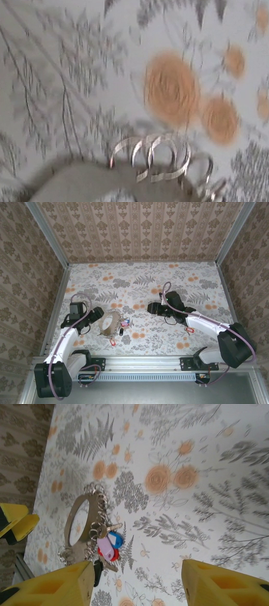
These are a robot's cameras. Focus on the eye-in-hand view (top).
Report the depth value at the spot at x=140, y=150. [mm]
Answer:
Close to 208 mm.
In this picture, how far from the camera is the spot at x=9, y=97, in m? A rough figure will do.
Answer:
Its depth is about 0.17 m.
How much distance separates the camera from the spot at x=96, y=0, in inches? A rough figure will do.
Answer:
Close to 8 in.
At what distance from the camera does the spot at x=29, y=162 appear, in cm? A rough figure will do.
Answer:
Close to 17 cm.
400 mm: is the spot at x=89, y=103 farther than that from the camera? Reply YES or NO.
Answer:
NO.
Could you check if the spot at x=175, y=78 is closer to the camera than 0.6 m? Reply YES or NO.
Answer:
YES.
